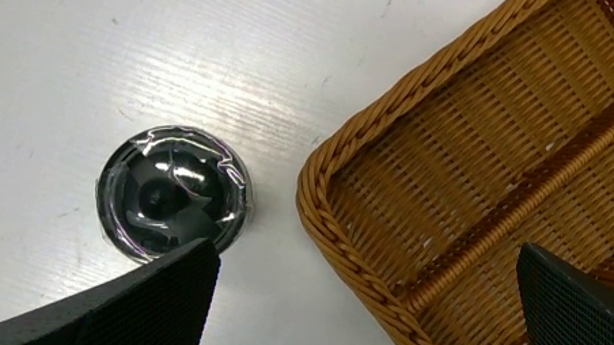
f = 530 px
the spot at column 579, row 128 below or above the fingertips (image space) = above
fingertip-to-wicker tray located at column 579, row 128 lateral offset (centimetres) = right by 14
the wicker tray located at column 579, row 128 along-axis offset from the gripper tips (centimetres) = 19
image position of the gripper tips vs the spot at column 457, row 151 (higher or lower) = lower
